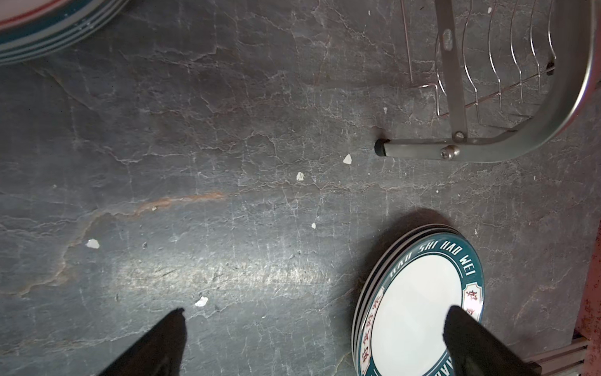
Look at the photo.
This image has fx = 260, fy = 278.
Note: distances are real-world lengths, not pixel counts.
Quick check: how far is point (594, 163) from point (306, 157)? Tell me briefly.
Point (306, 157) lies at a distance from point (594, 163) of about 56.2cm.

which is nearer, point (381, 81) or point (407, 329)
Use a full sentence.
From the camera's viewpoint, the closer of point (381, 81) and point (407, 329) is point (381, 81).

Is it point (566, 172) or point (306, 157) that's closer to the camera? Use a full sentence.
Between point (566, 172) and point (306, 157), the one more in the foreground is point (306, 157).

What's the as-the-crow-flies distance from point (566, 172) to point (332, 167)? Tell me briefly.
The distance of point (566, 172) from point (332, 167) is about 43.8cm.

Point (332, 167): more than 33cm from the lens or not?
no

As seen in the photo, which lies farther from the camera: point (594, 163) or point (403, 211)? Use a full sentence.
Measured from the camera, the farther of point (594, 163) and point (403, 211) is point (594, 163).

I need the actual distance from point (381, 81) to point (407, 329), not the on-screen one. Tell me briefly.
The distance separating point (381, 81) and point (407, 329) is roughly 25.1cm.

